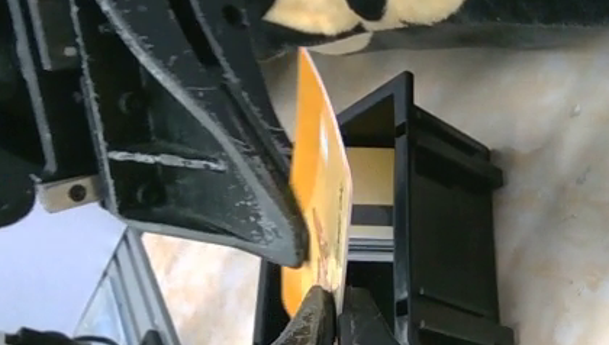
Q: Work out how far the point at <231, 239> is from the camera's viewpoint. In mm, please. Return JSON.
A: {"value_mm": 183}
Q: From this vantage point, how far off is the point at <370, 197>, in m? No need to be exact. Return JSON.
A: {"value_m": 0.34}
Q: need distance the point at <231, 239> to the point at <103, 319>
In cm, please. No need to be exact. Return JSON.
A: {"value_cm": 66}
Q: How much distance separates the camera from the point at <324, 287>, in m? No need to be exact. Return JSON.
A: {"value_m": 0.15}
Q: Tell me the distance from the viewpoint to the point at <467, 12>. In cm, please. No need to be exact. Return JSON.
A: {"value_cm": 27}
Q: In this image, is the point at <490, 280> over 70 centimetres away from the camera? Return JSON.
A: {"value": false}
